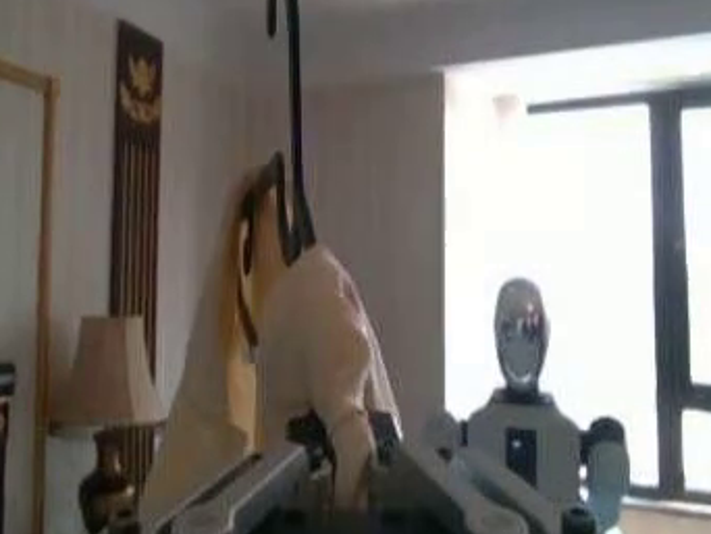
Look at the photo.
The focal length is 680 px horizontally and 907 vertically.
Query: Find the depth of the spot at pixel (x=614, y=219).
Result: 447 cm
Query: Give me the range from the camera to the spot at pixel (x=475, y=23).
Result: 347 cm
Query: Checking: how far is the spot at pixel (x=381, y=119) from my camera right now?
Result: 376 cm
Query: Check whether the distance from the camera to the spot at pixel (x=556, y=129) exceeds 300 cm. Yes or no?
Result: Yes
